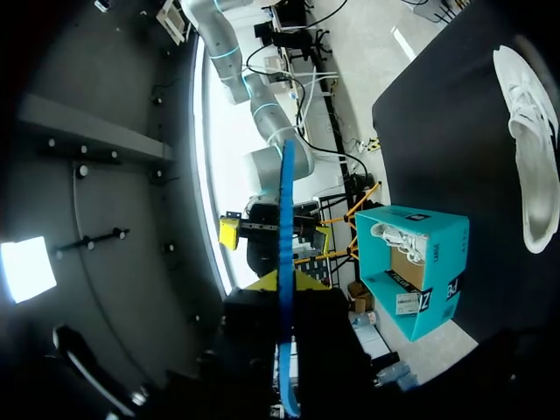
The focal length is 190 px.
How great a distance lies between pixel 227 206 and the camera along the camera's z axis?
3.191m

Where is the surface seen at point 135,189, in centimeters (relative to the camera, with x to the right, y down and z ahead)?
(-232.5, -25.4, 217.1)

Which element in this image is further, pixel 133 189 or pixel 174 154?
pixel 174 154

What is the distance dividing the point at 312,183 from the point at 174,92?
10.756 feet

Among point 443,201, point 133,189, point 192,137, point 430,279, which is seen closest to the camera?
point 430,279

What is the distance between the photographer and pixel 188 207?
2.921 m

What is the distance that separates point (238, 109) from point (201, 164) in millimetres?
1207

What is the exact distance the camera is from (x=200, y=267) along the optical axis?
3051mm

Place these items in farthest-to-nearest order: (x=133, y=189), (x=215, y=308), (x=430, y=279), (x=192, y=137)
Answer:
(x=215, y=308) → (x=192, y=137) → (x=133, y=189) → (x=430, y=279)

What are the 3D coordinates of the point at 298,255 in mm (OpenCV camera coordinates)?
(216, 734, 2675)

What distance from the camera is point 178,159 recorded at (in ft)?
9.246

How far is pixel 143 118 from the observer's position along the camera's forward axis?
2.220 m

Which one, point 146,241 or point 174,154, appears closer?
point 146,241

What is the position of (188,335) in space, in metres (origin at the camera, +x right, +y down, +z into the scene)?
(-1.842, 2.498, 2.529)

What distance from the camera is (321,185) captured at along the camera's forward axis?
307.2 centimetres

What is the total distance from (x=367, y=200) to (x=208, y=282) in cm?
309.9

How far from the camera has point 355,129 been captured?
2348 millimetres

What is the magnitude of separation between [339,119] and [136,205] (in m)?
3.627

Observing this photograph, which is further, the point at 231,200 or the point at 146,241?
the point at 231,200

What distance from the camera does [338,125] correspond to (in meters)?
3.025

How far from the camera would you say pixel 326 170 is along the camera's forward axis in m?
3.050

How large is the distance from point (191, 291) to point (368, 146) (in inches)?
156.99

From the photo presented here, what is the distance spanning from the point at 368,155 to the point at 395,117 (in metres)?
1.908
